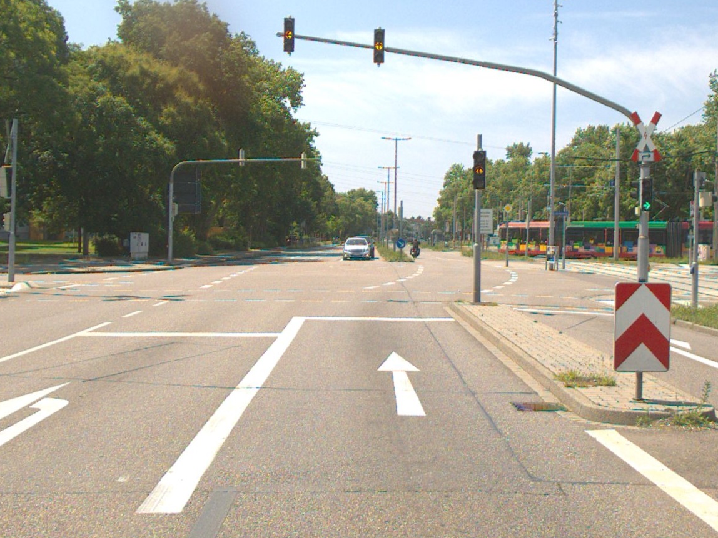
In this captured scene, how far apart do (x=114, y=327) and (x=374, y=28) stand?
11.5 metres

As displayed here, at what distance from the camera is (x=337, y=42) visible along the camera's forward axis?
1014 inches

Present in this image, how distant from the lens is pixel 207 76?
6142 cm

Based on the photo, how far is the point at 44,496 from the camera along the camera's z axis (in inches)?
239

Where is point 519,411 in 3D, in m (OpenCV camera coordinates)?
(1.43, 1.22, 9.04)

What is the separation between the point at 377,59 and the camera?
25.5 meters

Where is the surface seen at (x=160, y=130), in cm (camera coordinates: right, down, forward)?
(-1098, -732, 5592)

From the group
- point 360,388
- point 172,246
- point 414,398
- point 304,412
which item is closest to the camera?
point 304,412

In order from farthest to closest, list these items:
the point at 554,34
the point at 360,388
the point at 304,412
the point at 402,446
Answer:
the point at 554,34
the point at 360,388
the point at 304,412
the point at 402,446

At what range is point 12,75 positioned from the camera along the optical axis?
5869 cm

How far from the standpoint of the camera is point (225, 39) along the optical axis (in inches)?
2596

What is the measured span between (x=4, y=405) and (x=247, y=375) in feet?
9.15

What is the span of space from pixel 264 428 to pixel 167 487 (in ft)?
6.18

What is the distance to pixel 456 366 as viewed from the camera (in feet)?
39.8

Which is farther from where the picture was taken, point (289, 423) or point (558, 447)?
point (289, 423)

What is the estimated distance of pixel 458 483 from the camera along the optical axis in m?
6.40

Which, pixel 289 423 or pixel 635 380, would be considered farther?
pixel 635 380

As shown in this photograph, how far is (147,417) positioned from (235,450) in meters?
1.67

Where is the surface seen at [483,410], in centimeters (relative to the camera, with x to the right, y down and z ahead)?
(111, 121, 907)

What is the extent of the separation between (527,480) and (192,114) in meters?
53.5

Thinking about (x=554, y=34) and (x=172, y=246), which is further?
(x=172, y=246)

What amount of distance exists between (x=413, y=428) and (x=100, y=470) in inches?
103

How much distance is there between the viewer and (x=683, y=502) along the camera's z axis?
601 cm
